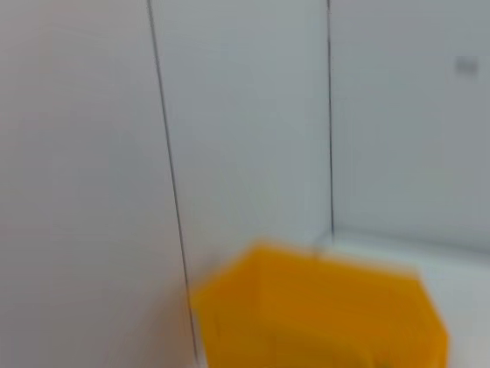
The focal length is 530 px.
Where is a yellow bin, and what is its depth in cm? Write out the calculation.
Position in the image: (369, 333)
Edge pixels: (201, 327), (447, 338)
Size in the image = sqrt((447 - 201)^2 + (338 - 327)^2) = 246 px
Physical size ≈ 25.1 cm
Depth = focal length * physical size / size in the image = 530 * 25.1 / 246 = 54.1 cm
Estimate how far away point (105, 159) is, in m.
0.48
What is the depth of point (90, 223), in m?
0.48
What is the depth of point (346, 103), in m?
0.86
